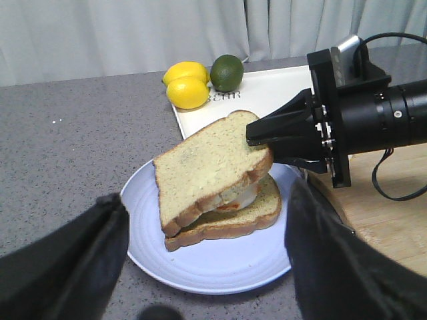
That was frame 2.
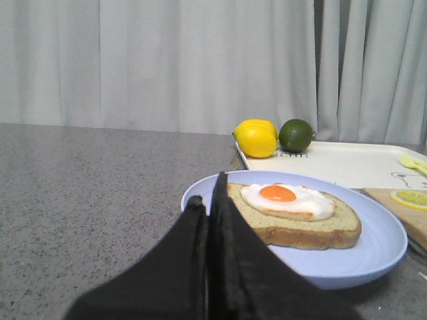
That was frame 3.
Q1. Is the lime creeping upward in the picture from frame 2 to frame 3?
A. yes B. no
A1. B

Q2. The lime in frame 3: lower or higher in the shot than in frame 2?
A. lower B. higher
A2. A

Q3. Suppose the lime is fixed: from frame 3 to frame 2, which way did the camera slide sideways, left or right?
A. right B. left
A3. A

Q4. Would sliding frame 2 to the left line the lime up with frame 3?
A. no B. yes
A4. A

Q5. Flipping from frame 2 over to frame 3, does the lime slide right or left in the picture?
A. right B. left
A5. A

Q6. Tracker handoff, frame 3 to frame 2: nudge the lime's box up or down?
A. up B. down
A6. A

